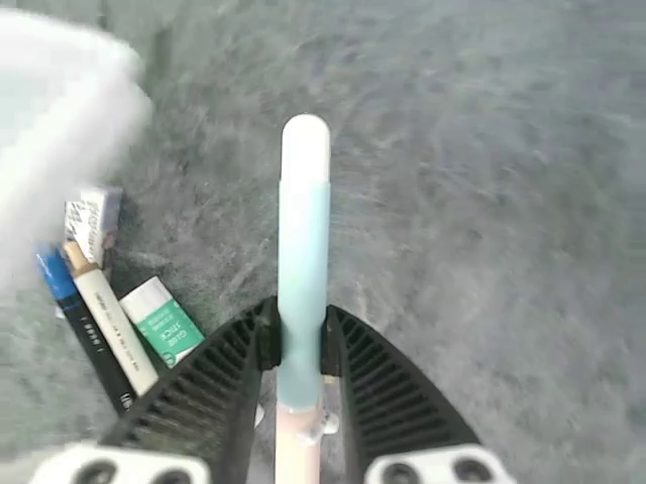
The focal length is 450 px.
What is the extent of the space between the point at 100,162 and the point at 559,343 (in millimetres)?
226

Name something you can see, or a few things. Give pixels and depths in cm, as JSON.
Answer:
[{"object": "pale blue pen", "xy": [304, 223], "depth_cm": 12.5}]

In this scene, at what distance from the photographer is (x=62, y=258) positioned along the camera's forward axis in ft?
0.621

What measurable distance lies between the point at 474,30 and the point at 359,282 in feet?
0.399

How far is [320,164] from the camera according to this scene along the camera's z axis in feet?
0.416

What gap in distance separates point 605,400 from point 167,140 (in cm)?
23.6

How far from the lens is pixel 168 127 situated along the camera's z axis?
0.667ft

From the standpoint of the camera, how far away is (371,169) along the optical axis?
0.673 ft

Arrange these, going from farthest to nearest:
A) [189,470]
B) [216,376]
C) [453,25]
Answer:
[453,25]
[216,376]
[189,470]

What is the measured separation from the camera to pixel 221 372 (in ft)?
0.332

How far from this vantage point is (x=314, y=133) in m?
0.126

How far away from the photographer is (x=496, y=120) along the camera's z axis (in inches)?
7.96

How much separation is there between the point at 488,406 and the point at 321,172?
153 millimetres

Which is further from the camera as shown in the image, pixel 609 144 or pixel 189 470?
pixel 609 144

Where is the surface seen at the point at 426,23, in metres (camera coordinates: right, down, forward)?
(0.041, -0.095, 0.197)

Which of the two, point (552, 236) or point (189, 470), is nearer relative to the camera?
point (189, 470)

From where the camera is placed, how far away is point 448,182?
0.205 meters

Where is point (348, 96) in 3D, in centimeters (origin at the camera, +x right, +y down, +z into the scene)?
(0.7, -6.5, 20.1)
